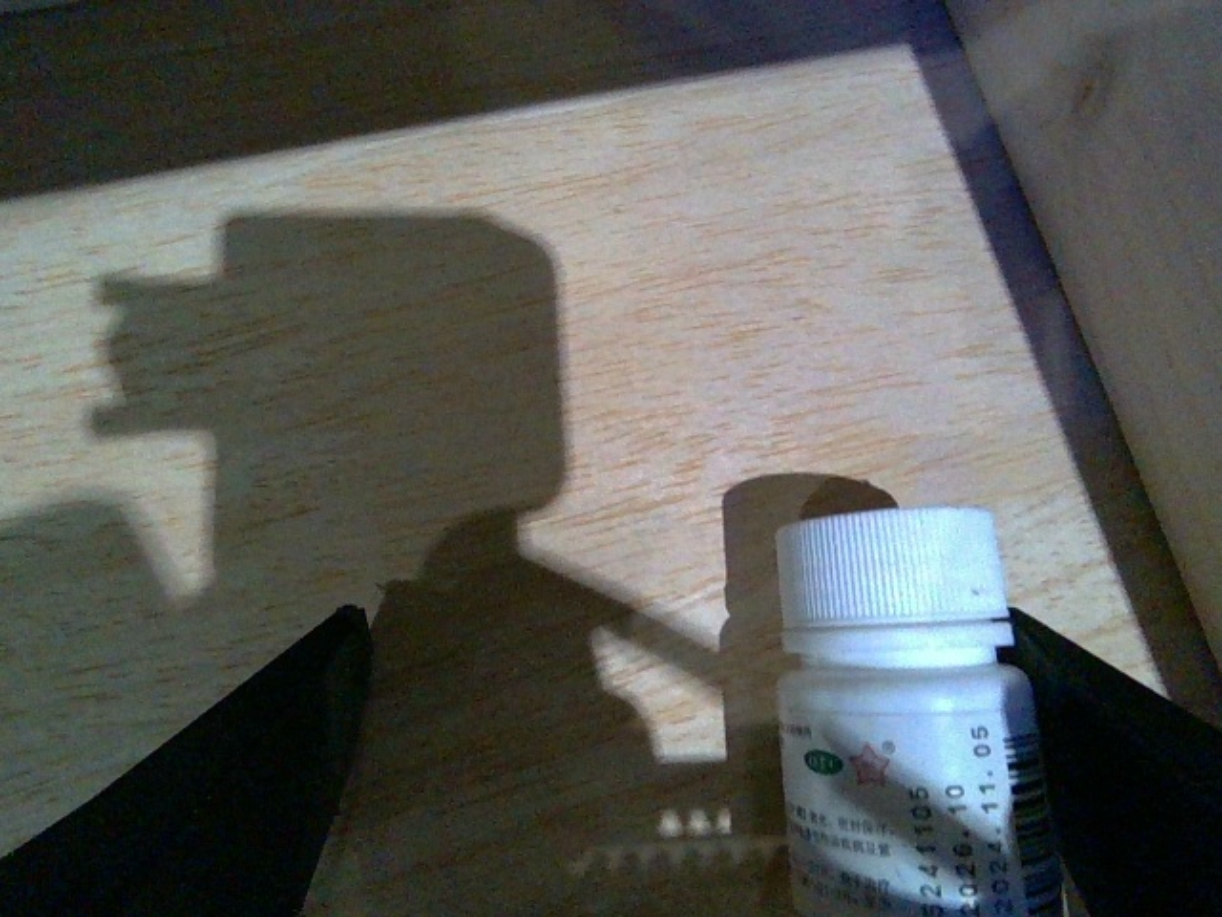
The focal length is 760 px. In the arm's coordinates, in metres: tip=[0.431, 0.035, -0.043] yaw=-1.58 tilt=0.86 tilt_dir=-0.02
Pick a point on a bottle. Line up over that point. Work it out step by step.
Bottle: at (909, 746)
Where the gripper would land: (665, 644)
Offset right in the picture ≈ 0.024 m
Offset up in the picture ≈ -0.013 m
Picture right, in the arm's axes = (cos(yaw), sin(yaw)) = (cos(-1.58), sin(-1.58)) = (-0.009, -1.000)
Picture up, in the arm's axes = (-sin(yaw), cos(yaw)) = (1.000, -0.009)
Move = offset right · picture right + offset up · picture up = 0.024 · (-0.009, -1.000) + (-0.013) · (1.000, -0.009) = (-0.013, -0.024) m
Target = tip + move = (0.431, 0.035) + (-0.013, -0.024) = (0.418, 0.011) m
Distance to move = √((-0.013)² + (-0.024)²) = 0.027 m
Lined up already (within 0.02 m)? 0.027 ≥ 0.02, so no
